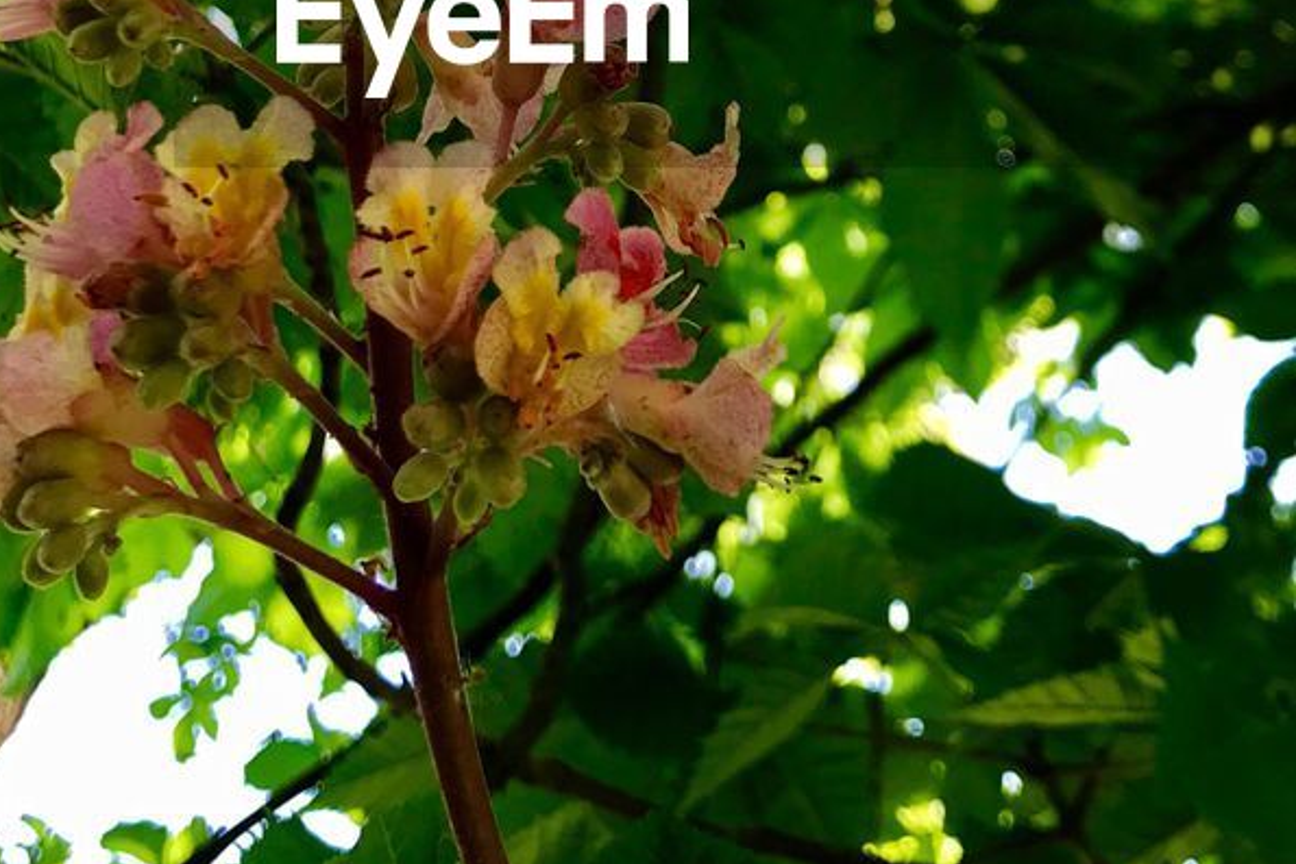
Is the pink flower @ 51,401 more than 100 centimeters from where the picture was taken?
No.

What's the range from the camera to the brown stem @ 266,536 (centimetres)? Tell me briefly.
Relative to the camera, the brown stem @ 266,536 sits at a depth of 38.8 centimeters.

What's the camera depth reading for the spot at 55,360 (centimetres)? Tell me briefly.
The spot at 55,360 is at a depth of 39.0 centimeters.

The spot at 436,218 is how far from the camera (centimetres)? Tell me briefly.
The spot at 436,218 appears at a camera distance of 37.9 centimeters.

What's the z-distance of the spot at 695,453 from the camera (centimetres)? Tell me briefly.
The distance between the lens and the spot at 695,453 is 39.6 centimeters.

